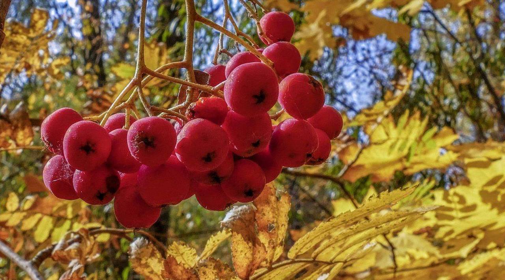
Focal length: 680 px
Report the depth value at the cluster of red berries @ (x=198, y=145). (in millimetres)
around 115 millimetres
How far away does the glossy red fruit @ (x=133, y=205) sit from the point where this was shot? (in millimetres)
around 123 millimetres
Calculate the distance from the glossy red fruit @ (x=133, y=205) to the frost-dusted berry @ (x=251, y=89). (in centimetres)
around 3.1 centimetres
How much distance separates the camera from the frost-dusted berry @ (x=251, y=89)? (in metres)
around 0.116 metres
